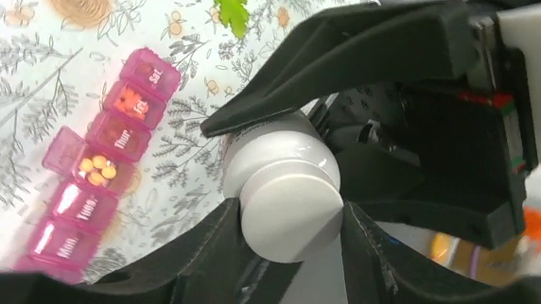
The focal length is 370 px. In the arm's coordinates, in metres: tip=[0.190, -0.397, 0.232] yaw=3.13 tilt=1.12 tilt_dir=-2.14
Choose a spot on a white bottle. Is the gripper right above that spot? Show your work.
White bottle: at (280, 169)
Where the gripper would land: (291, 208)
Offset right in the image: about -0.014 m
Offset up in the image: about 0.016 m
Image right, in the arm's axes = (cos(yaw), sin(yaw)) = (cos(3.13), sin(3.13)) = (-1.000, 0.012)
Image up, in the arm's axes = (-sin(yaw), cos(yaw)) = (-0.012, -1.000)
Move = offset right * image right + offset up * image up = -0.014 * (-1.000, 0.012) + 0.016 * (-0.012, -1.000) = (0.014, -0.016) m
Target = tip + move = (0.190, -0.397) + (0.014, -0.016) = (0.204, -0.413) m
Length of the move = sqrt(0.014^2 + (-0.016)^2) = 0.021 m
Lined up (within 0.02 m)? 0.021 >= 0.02, so no
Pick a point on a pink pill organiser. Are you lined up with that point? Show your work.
Pink pill organiser: at (95, 162)
Where the gripper would land: (291, 208)
Offset right in the image: about -0.004 m
Offset up in the image: about 0.017 m
Image right, in the arm's axes = (cos(yaw), sin(yaw)) = (cos(3.13), sin(3.13)) = (-1.000, 0.012)
Image up, in the arm's axes = (-sin(yaw), cos(yaw)) = (-0.012, -1.000)
Move = offset right * image right + offset up * image up = -0.004 * (-1.000, 0.012) + 0.017 * (-0.012, -1.000) = (0.004, -0.017) m
Target = tip + move = (0.190, -0.397) + (0.004, -0.017) = (0.194, -0.414) m
Length of the move = sqrt(0.004^2 + (-0.017)^2) = 0.017 m
Lined up (within 0.02 m)? 0.017 < 0.02, so yes
